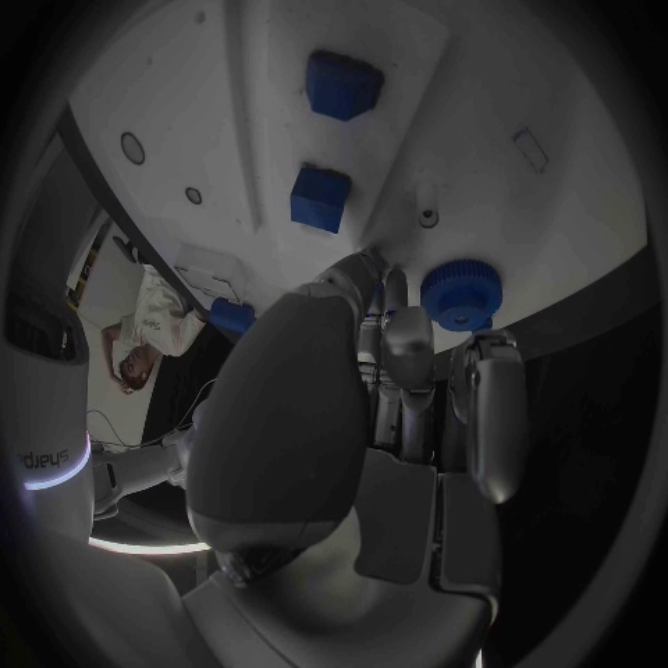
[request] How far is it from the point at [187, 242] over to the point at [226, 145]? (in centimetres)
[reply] 12.6 centimeters
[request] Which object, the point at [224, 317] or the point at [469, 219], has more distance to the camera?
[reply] the point at [224, 317]
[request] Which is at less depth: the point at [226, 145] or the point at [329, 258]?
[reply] the point at [226, 145]
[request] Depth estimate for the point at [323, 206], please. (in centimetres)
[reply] 6.7 centimeters
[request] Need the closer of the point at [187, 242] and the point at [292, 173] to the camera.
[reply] the point at [292, 173]
